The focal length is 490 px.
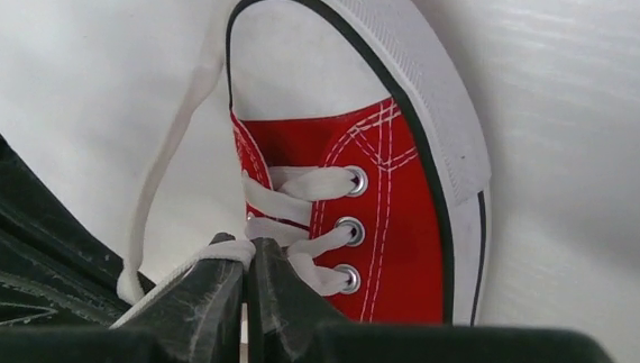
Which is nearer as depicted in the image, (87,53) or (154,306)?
(154,306)

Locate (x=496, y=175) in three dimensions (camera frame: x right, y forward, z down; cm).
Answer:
(5.9, 17.2, -0.2)

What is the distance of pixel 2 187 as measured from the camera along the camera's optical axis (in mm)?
130

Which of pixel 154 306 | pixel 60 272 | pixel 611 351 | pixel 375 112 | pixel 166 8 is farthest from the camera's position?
pixel 166 8

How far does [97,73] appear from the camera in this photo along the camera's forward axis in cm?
32.0

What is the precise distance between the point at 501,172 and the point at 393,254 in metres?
0.047

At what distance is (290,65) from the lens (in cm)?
15.5

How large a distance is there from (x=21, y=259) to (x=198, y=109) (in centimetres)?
15.1

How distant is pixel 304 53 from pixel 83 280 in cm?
9.4

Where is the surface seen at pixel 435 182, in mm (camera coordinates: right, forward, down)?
(34, 153, 0)

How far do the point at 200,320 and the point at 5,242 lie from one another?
7.9cm

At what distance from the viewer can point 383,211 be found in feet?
0.508

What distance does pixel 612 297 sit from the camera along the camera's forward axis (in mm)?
161

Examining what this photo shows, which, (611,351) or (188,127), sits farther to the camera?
(188,127)

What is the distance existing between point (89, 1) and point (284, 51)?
215 mm

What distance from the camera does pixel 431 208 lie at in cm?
15.5

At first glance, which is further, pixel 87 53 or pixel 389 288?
pixel 87 53

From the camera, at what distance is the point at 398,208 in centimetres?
15.4

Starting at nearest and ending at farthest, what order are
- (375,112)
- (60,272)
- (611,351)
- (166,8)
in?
1. (611,351)
2. (60,272)
3. (375,112)
4. (166,8)

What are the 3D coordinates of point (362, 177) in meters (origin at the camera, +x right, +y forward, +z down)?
(0.013, 0.154, -0.001)

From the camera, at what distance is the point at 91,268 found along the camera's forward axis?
0.131 metres

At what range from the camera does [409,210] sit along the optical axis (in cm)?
15.5

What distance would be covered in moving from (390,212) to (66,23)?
0.967 ft
